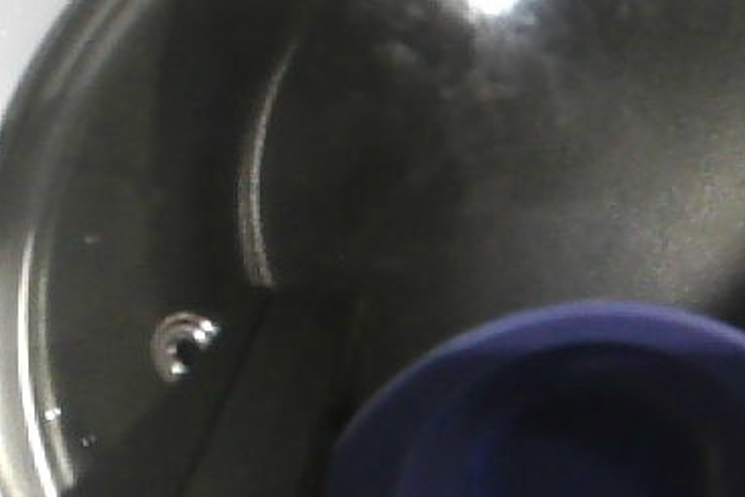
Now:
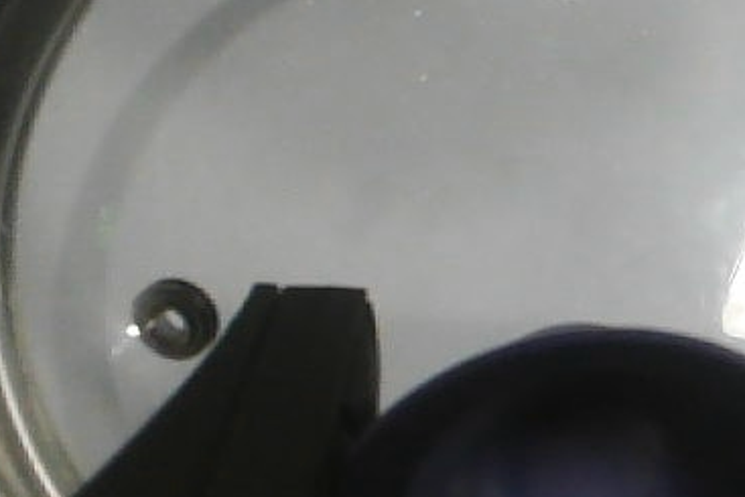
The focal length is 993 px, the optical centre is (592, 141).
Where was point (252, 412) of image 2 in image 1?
on the gripper
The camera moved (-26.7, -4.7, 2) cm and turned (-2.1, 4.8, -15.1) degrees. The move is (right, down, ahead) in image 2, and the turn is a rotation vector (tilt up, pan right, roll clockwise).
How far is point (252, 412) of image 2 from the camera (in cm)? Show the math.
In image 1: it moves with the camera, so can't triangulate
Depth ~ 8.9 cm
